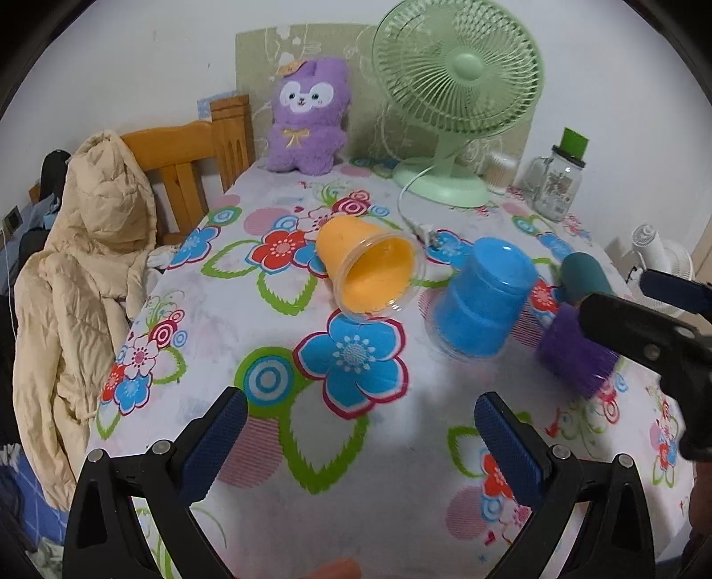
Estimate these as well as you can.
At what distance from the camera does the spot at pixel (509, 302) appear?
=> That's 6.3 inches.
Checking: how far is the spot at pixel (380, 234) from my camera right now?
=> It's about 7.1 inches away.
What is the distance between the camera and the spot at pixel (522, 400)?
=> Looks like 7.2 inches.
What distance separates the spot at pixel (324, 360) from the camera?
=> 7.8 inches from the camera.
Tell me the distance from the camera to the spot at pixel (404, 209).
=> It's roughly 13.9 inches from the lens.
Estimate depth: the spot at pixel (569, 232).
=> I'd estimate 15.4 inches.
